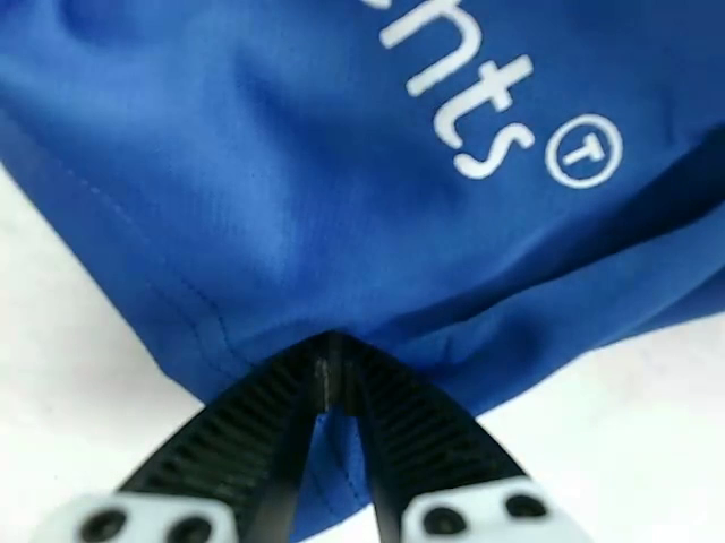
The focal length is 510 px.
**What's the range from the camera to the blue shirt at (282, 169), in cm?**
Close to 10.2 cm.

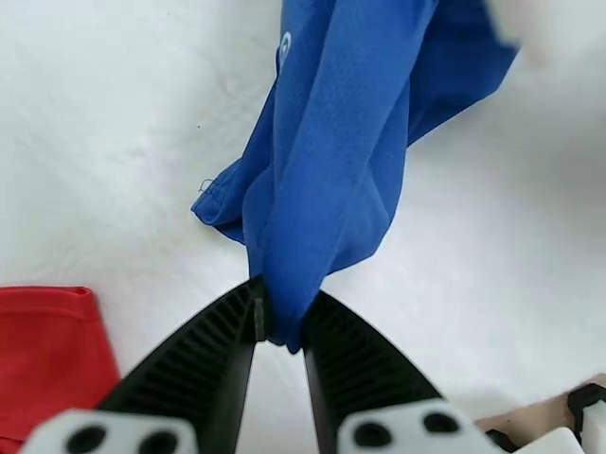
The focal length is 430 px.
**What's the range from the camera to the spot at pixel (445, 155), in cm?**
Close to 18.3 cm.

